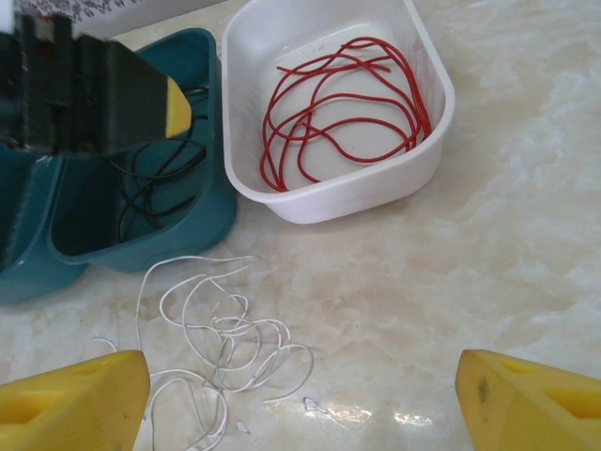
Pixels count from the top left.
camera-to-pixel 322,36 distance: 38.8 centimeters
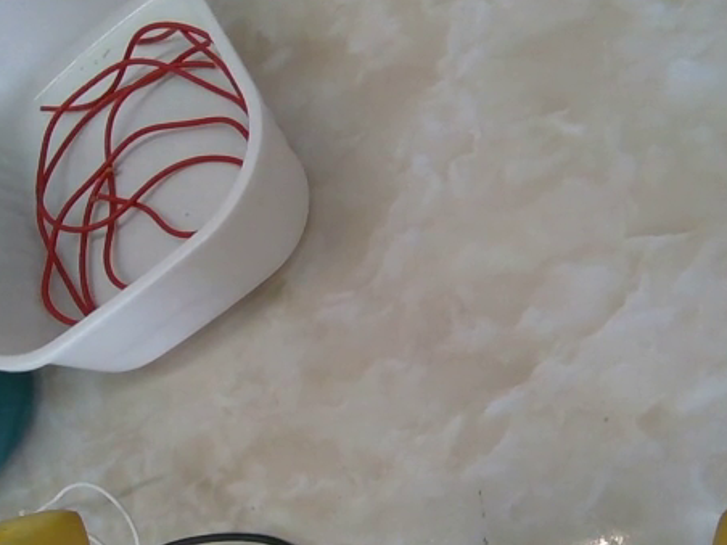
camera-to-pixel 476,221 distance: 26.4 centimeters
